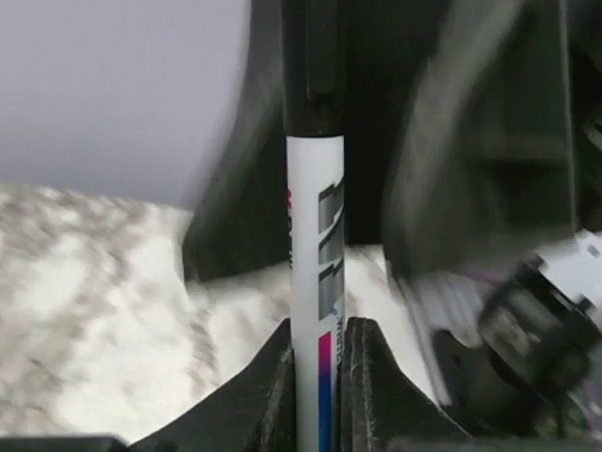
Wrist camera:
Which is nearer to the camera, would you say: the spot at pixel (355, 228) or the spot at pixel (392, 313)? The spot at pixel (355, 228).
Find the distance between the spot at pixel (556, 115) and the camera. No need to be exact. 15 centimeters.
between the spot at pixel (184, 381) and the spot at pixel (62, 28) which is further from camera The spot at pixel (62, 28).
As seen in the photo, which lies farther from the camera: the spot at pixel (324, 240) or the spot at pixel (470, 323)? The spot at pixel (470, 323).
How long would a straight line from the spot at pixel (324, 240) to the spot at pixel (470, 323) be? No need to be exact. 55 centimeters.
